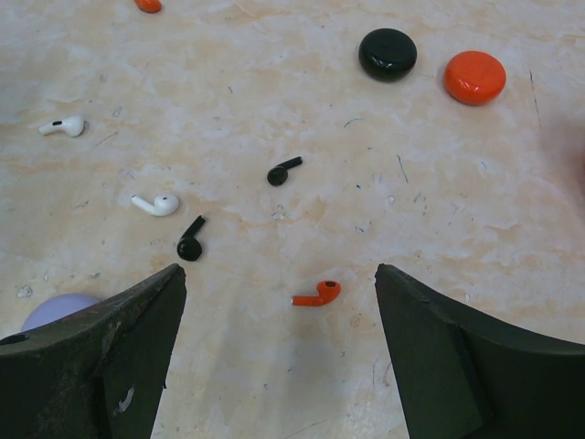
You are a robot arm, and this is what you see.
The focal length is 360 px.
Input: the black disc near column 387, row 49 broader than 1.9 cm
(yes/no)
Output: Yes
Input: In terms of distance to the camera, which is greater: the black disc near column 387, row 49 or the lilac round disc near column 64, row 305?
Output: The black disc
